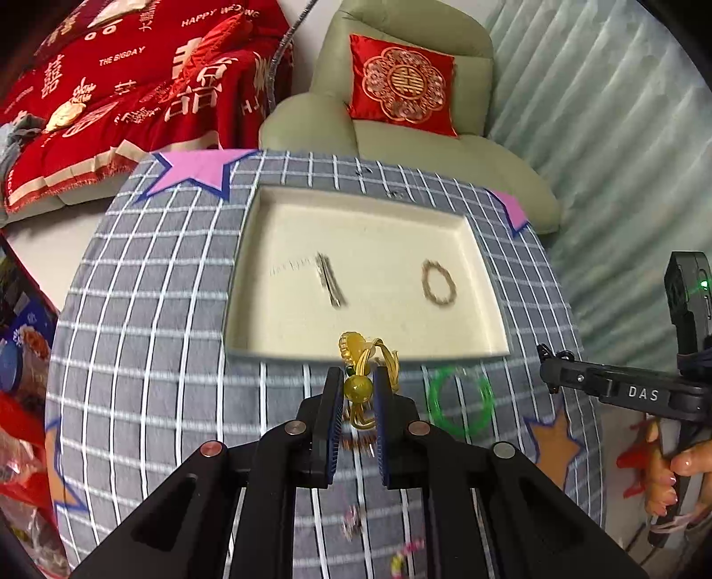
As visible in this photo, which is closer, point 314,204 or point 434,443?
point 434,443

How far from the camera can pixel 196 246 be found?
0.891ft

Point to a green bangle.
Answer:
[460, 401]

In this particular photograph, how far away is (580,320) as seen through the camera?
70.4cm

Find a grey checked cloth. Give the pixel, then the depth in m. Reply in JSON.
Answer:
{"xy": [147, 339], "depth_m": 0.209}

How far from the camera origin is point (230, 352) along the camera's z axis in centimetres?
19.9

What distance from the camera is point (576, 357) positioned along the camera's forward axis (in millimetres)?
344

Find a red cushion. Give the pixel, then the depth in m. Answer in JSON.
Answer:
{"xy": [402, 85], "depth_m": 0.707}

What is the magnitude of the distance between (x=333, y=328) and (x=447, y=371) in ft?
0.421

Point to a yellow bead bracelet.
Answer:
(366, 362)

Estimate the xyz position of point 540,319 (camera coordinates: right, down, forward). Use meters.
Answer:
(0.284, 0.023, 0.361)

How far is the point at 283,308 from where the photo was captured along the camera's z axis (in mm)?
261

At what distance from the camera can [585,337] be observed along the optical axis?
68.0cm

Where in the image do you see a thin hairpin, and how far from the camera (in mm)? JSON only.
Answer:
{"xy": [328, 283], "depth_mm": 286}

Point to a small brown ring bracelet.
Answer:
(438, 283)

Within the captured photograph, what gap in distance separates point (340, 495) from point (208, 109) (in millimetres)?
899

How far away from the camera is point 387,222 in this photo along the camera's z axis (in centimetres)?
35.9

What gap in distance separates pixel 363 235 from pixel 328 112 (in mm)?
566

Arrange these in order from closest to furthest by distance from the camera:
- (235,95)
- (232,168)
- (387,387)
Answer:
(387,387)
(232,168)
(235,95)

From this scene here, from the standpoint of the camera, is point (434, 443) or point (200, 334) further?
point (200, 334)

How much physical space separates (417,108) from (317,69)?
17.21 inches

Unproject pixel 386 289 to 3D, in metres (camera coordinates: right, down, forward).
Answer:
(0.031, -0.017, 0.302)

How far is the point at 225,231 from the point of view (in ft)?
0.956
